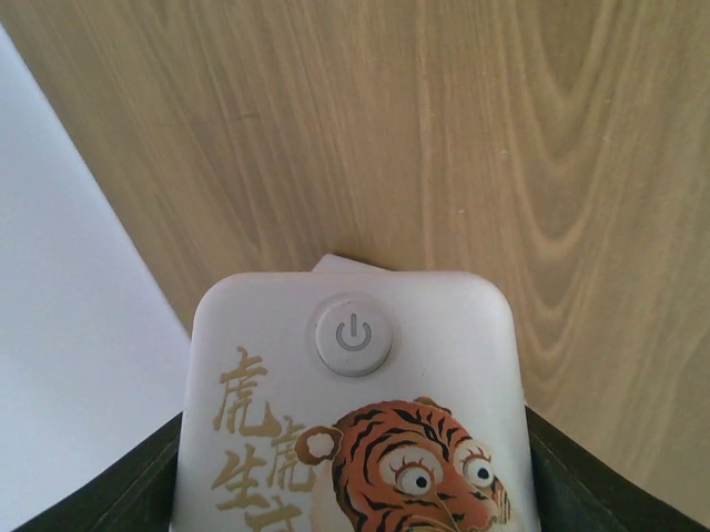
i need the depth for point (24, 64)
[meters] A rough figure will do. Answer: 0.26
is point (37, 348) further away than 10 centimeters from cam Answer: Yes
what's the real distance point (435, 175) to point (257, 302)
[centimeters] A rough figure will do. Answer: 13
